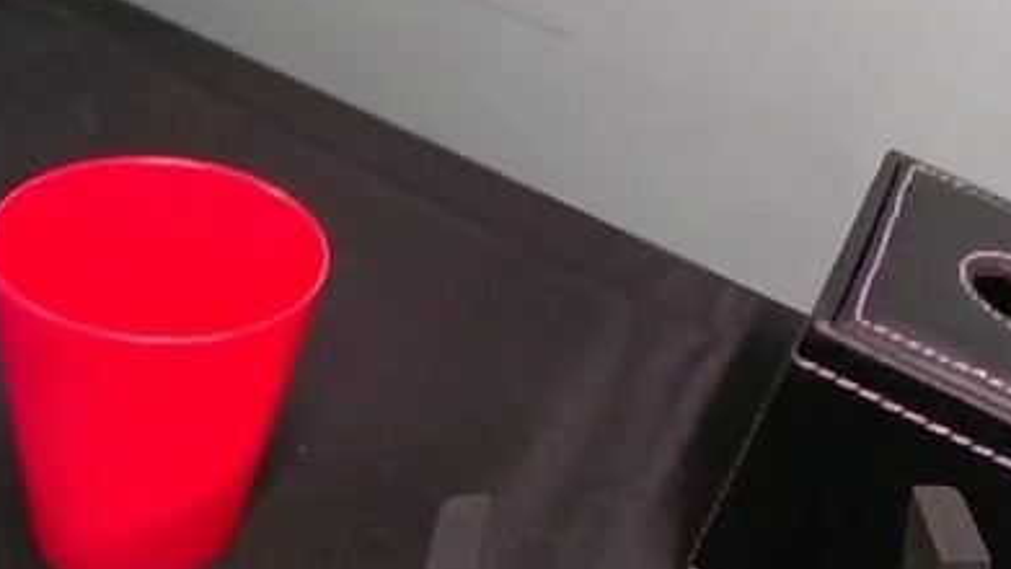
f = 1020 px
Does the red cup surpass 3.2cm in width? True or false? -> True.
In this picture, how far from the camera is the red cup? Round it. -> 18cm.
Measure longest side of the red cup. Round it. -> 9cm.
